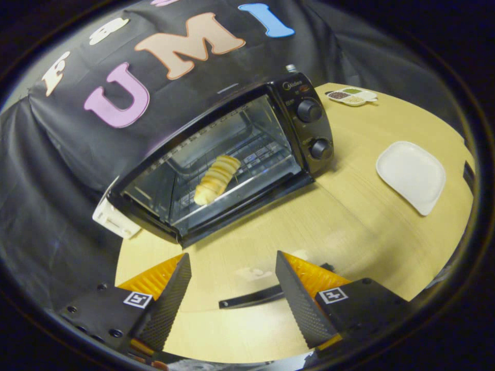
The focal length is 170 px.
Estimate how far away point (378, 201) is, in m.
0.191
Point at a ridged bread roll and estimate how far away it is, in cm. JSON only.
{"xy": [217, 179], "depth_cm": 24.6}
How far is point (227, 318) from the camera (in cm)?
18.7
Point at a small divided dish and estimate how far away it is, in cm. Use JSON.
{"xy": [353, 96], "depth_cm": 36.9}
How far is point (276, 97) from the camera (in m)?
0.174
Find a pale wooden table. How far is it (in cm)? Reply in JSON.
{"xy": [364, 226], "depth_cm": 18.3}
